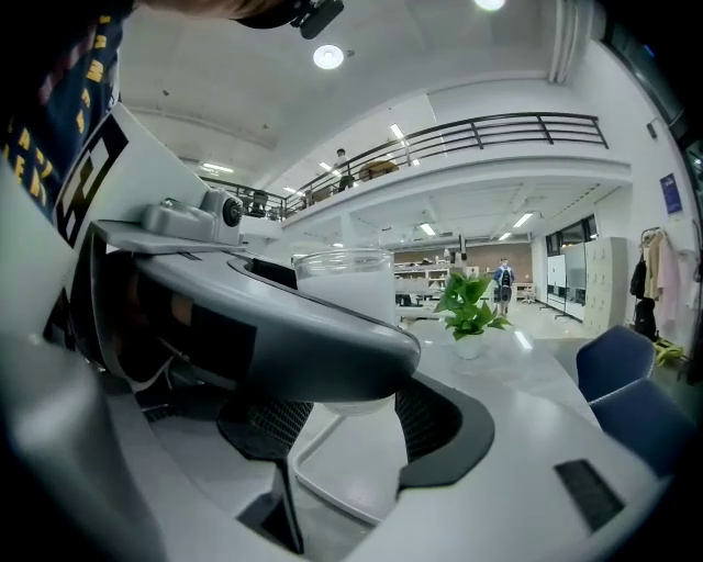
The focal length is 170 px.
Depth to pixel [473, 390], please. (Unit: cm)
33.7

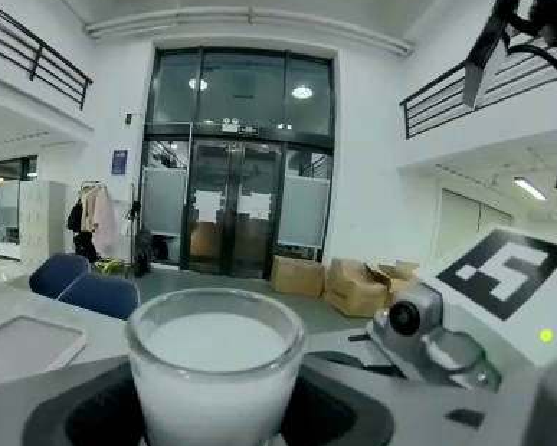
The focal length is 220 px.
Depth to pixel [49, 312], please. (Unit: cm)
41.5

